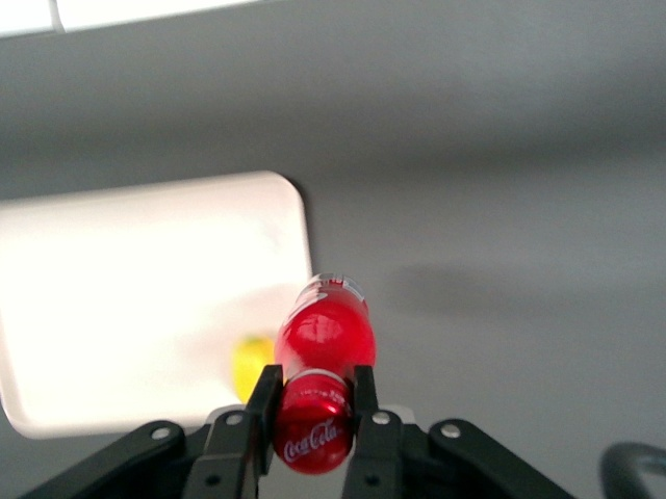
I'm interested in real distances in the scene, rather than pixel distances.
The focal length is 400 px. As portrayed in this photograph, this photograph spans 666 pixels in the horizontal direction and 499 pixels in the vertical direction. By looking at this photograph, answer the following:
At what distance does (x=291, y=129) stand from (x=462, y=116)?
6.76 inches

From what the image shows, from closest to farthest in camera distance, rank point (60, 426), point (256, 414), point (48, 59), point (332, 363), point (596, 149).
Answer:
1. point (256, 414)
2. point (332, 363)
3. point (596, 149)
4. point (48, 59)
5. point (60, 426)

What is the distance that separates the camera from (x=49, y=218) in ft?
1.425

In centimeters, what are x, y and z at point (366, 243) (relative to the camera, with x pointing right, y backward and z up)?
(3.0, -41.5, 0.7)

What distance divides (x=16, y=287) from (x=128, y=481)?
470 millimetres

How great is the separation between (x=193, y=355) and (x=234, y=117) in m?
0.259

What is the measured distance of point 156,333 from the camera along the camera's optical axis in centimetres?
43.9

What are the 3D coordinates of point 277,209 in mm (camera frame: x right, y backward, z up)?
(-63, -418, 42)

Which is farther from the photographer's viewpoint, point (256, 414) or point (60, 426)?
point (60, 426)

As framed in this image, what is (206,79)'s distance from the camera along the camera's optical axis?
1.347 ft

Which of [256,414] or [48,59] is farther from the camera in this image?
[48,59]

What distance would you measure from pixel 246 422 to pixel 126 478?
0.030 meters

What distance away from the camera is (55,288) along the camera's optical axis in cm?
44.1

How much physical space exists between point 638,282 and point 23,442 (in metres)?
0.697

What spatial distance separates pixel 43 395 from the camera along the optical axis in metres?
0.455

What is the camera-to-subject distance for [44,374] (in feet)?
1.483

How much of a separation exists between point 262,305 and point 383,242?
14.4 centimetres

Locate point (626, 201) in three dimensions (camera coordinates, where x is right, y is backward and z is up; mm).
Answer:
(286, -393, 49)

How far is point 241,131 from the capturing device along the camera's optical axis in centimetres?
41.3

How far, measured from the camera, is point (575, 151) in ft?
1.287

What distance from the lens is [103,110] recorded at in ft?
1.377

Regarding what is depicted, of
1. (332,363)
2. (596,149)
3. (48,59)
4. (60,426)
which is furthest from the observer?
(60,426)

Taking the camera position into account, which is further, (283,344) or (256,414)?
(283,344)
